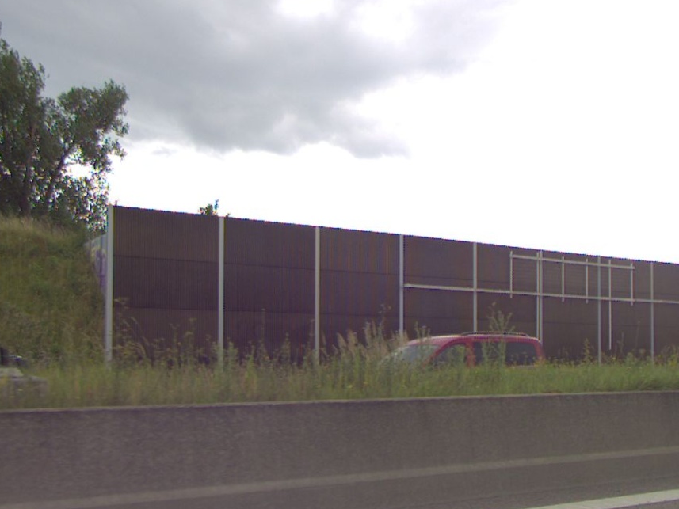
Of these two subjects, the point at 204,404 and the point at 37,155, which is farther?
the point at 37,155

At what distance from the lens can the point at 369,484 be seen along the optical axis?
6.55 metres

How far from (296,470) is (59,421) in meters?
1.96

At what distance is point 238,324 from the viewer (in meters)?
34.5

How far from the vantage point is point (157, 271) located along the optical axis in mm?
32639

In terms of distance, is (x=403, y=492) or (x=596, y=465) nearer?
(x=403, y=492)

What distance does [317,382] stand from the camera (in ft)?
23.6

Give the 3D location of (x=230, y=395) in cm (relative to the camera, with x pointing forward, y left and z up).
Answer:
(671, 95, -119)

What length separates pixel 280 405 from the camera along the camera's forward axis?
6.28 metres

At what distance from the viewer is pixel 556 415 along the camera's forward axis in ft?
26.3

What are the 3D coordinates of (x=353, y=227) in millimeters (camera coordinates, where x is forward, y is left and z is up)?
(38448, -641, 1238)

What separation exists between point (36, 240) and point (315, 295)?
15193mm

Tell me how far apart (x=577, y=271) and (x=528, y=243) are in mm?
4204

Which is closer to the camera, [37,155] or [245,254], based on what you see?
[245,254]

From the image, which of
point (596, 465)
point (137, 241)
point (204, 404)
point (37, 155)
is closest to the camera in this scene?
point (204, 404)

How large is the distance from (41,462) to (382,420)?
2.93 meters

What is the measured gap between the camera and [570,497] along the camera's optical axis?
700 cm

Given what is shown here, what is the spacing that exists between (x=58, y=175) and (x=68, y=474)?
229ft

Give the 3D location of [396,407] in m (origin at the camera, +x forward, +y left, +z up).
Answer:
(6.95, -0.51, -1.32)

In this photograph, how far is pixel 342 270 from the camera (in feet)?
124

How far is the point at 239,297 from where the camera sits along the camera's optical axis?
3471 centimetres

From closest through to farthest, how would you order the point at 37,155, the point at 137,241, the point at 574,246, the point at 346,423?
the point at 346,423 → the point at 137,241 → the point at 574,246 → the point at 37,155

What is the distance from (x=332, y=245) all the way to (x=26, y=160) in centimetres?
4322
